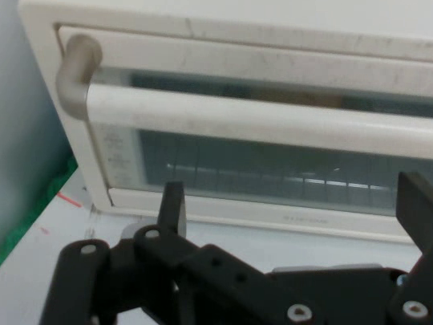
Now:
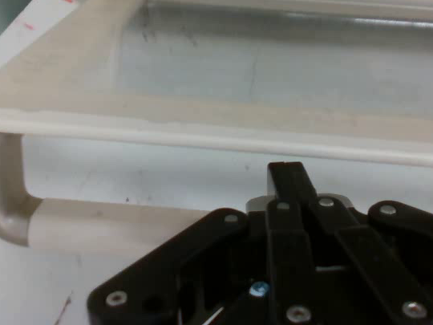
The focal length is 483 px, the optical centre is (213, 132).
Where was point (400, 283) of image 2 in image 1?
on the gripper
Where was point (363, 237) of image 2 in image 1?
on the gripper
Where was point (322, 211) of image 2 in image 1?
on the gripper
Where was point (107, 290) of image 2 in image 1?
on the gripper
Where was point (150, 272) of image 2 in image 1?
on the gripper
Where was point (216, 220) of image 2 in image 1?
on the gripper
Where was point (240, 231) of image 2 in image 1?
moved
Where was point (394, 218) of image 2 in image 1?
on the gripper
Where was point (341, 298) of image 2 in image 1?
on the gripper
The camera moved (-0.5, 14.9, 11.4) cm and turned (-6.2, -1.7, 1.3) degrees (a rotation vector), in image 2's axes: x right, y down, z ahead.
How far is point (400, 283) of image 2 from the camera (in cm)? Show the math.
Match in image 1: it moves with the camera, so can't triangulate
Estimated depth ≈ 10.0 cm
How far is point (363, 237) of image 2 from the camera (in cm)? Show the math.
Match in image 1: it moves with the camera, so can't triangulate
Estimated depth ≈ 11.7 cm
